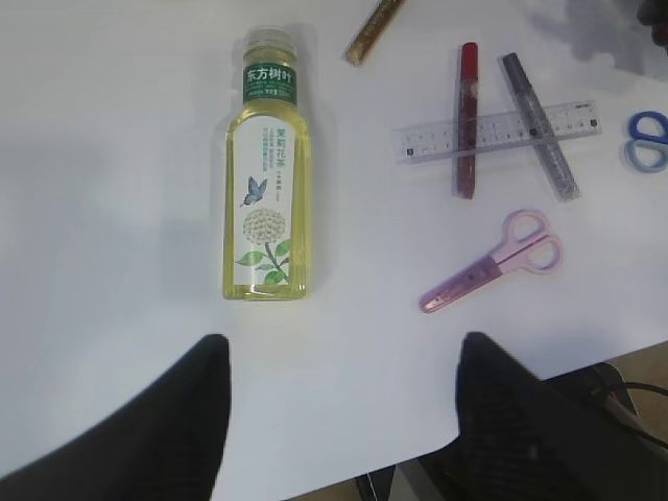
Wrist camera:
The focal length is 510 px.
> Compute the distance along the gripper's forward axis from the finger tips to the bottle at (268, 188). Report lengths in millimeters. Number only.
239
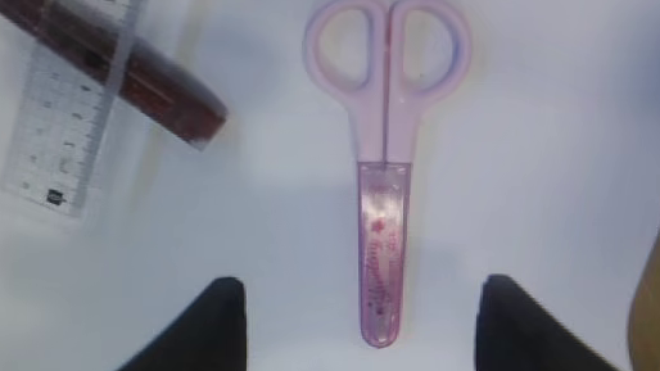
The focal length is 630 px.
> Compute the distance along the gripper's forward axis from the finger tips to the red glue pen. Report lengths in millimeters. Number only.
108
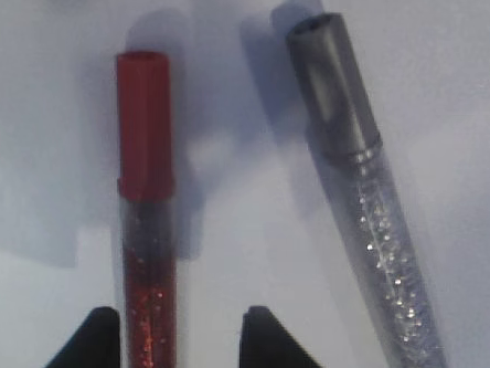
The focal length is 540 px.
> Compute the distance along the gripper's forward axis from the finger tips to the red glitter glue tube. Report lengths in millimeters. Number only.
21
